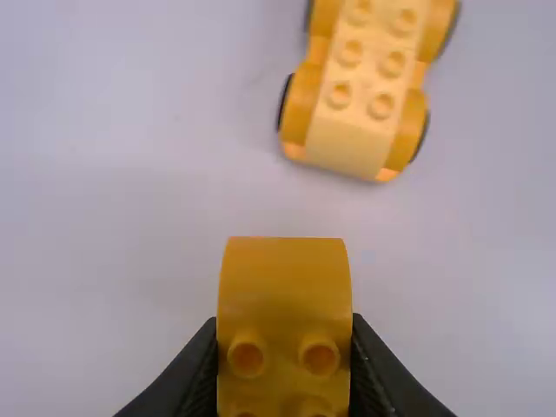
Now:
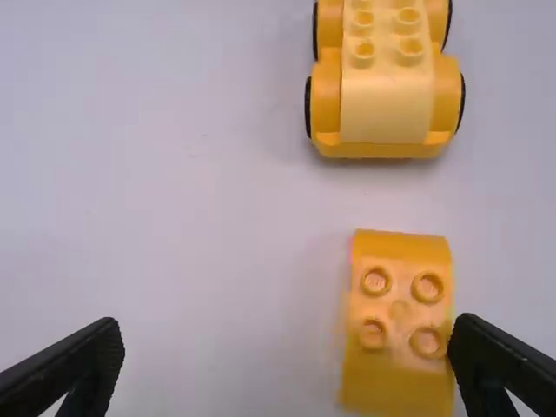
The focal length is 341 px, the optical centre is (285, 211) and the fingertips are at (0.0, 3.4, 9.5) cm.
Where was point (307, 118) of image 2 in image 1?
[278, 115]
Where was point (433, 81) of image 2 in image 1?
[395, 133]
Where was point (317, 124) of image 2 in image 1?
[285, 131]
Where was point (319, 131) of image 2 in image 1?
[285, 140]
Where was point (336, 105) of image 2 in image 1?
[306, 121]
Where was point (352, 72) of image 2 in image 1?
[325, 109]
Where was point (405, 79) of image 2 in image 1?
[369, 132]
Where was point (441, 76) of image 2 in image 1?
[405, 121]
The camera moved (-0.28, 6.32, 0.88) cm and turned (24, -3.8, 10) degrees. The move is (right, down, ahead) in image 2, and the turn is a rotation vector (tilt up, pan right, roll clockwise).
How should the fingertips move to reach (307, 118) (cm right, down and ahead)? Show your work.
In image 1: (278, 115)
Lens distortion: small
With the camera's turn undone = (278, 115) rotated by (-24, 3.8, -10) degrees = (297, 261)
Shift in y = 261 - 118 = 143 px
Pixels from centre = 261 - 211 = 50 px
Depth = (focal length * move down - pixels from centre * move ahead) / shift = (341 * 6.32 - 50 * 0.88) / 143 = (2155.12 - 44) / 143 = 2111.12 / 143 = 14.8 cm
Right of the camera = (x - centre x) * depth / focal length = (307 - 285) * 14.8 / 341 = 1.0 cm
Down from the camera = (y - centre y) * depth / focal length = (118 - 211) * 14.8 / 341 = -4.0 cm
Offset = (right, down, depth) - fingertips = (1.0, -4.0, 14.8) - (0.0, 3.4, 9.5) = (1.0, -7.4, 5.3) cm
Between the fingers? no
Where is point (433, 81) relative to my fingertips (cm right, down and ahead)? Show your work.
In image 1: (395, 133)
Lens distortion: small
With the camera's turn undone = (395, 133) rotated by (-24, 3.8, -10) degrees = (416, 257)
Shift in y = 257 - 81 = 176 px
Pixels from centre = 257 - 211 = 46 px
Depth = (focal length * move down - pixels from centre * move ahead) / shift = (341 * 6.32 - 46 * 0.88) / 176 = (2155.12 - 40.48) / 176 = 2114.64 / 176 = 12.0 cm
Right of the camera ~ 5.3 cm
Down from the camera ~ -4.7 cm
Offset = (right, down, depth) - fingertips = (5.3, -4.7, 12.0) - (0.0, 3.4, 9.5) = (5.3, -8.1, 2.5) cm
Between the fingers? no
